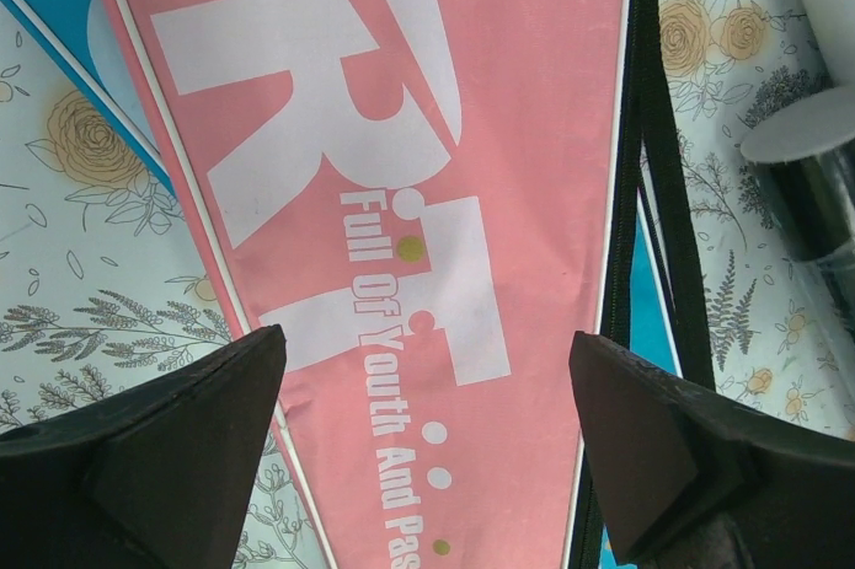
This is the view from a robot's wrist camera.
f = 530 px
Question: Determine whether the gripper is lined up with the pink cover near 381,111 to a tolerance of 1 centimetre.
Answer: Nope

Question: please estimate depth for the pink cover near 381,111
Report lengths in centimeters.
Answer: Looks like 20.3 centimetres.

Question: In which lateral direction, left or right, does the blue cover near 55,6 sit relative to the gripper?
Answer: That's left.

Question: Still short of the blue cover near 55,6 after the jaws advance 6 centimetres straight ahead?
Answer: Yep

